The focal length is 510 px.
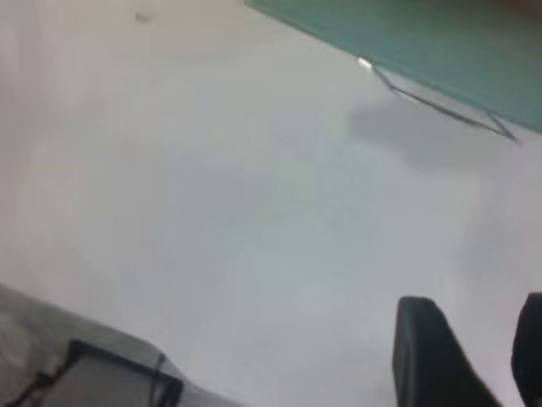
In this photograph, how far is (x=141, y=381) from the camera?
43.3cm

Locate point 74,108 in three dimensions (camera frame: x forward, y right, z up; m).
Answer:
(0.374, -0.138, 0.072)

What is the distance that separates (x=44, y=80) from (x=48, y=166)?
63 mm

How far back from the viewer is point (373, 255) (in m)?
0.362

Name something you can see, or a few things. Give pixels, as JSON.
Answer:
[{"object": "plate", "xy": [423, 34]}, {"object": "rack wire", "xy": [457, 115]}]

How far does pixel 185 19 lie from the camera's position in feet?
1.107

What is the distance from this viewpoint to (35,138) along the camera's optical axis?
1.273ft

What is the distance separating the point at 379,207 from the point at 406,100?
72mm

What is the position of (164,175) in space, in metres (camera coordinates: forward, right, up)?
(0.375, -0.074, 0.024)

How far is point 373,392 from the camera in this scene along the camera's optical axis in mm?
399

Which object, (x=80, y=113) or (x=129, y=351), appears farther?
(x=129, y=351)

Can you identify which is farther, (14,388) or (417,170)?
(14,388)

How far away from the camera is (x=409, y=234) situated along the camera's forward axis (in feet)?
1.154

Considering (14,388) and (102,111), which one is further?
(14,388)

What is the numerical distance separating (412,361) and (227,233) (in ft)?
0.938

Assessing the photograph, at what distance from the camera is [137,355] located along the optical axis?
0.433 metres

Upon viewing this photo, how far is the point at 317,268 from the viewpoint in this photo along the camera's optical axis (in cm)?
37.4

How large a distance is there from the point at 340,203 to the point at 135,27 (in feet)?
0.596
